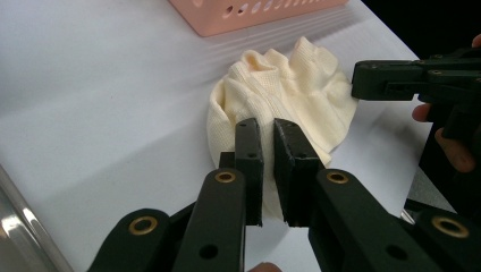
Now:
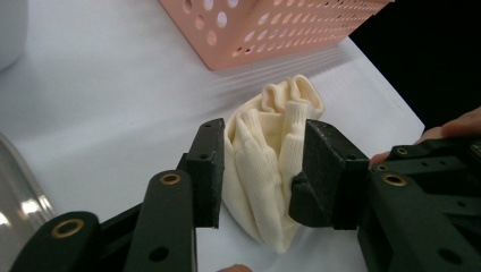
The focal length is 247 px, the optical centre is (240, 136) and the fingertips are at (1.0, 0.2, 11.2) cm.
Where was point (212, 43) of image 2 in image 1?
[198, 4]
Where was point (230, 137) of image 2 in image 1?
[221, 103]
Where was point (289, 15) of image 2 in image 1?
out of view
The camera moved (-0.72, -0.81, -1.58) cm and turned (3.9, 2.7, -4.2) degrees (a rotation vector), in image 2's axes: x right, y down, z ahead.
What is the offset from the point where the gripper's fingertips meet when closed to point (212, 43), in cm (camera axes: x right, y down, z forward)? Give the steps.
Same point in image 1: (198, 4)
Lens distortion: small
Corrected for the turn = (198, 4) rotated by (-3.9, -2.7, 4.2) degrees = (197, 21)
Parallax in y = 21 − 43 = -22 px
Pixels from centre = 21 − 136 = -115 px
Depth = (focal length × move down − pixels from centre × move ahead) ÷ parallax = (247 × (-0.81) − (-115) × (-1.58)) ÷ (-22) = (-200.07 − 181.7) ÷ (-22) = -381.77 ÷ (-22) = 17.4 cm
Right of the camera = (x − centre x) × depth ÷ focal length = (212 − 240) × 17.4 ÷ 247 = -2.0 cm
Down from the camera = (y − centre y) × depth ÷ focal length = (43 − 136) × 17.4 ÷ 247 = -6.6 cm
From the fingertips = (right, down, depth) − fingertips = (-2.0, -6.6, 17.4) − (1.0, 0.2, 11.2) = (-3.0, -6.8, 6.2) cm
Would closing now pinch that exact spot? no
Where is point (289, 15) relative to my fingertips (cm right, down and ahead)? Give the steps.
Same point in image 1: out of view, so can't triangulate
Depth by eye ≈ 17.4 cm
Right of the camera = (x − centre x) × depth ÷ focal length = (289 − 240) × 17.4 ÷ 247 = 3.5 cm
Down from the camera = (y − centre y) × depth ÷ focal length = (15 − 136) × 17.4 ÷ 247 = -8.5 cm
From the fingertips = (right, down, depth) − fingertips = (3.5, -8.5, 17.4) − (1.0, 0.2, 11.2) = (2.5, -8.7, 6.2) cm
Would closing now pinch that exact spot? no
